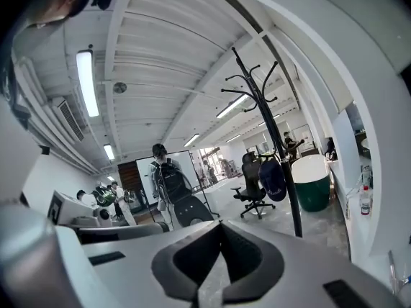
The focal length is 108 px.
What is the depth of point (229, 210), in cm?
258.9
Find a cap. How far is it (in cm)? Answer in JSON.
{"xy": [273, 179], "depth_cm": 56.3}
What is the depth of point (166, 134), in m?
3.69
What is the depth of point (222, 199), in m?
2.82
